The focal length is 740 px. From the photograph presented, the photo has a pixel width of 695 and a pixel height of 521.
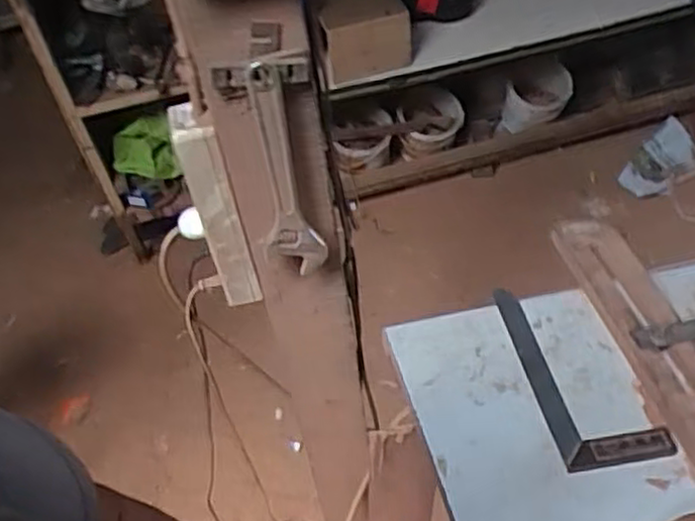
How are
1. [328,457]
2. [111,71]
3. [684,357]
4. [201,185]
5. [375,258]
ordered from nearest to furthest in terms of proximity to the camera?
[201,185] → [684,357] → [328,457] → [111,71] → [375,258]

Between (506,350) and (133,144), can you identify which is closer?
(506,350)

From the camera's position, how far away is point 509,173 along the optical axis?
2.20 meters

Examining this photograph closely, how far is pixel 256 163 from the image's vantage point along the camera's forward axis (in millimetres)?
666

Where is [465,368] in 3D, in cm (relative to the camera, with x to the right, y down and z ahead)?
(12.9, 11.8, 80.6)

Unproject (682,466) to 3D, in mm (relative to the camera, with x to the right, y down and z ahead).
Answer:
(330, 204, 725)

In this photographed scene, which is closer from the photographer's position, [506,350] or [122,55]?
[506,350]

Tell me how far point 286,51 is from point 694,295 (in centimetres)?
59.6

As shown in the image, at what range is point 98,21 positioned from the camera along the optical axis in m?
1.76

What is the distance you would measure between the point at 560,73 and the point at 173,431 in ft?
4.85

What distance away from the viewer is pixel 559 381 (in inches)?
31.60

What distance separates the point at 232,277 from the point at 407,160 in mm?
1399

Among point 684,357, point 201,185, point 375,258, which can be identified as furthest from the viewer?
point 375,258

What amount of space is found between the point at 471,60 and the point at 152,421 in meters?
1.27

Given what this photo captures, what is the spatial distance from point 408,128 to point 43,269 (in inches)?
44.39

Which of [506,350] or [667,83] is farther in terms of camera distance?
[667,83]

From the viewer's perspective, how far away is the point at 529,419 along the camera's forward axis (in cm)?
76.3

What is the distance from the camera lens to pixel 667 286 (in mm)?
897

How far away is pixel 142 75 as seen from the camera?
1735mm

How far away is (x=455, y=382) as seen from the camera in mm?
797

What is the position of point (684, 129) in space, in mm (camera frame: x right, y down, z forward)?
(982, -381, 2144)

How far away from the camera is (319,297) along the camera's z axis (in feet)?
2.72

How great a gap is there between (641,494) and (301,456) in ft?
3.54
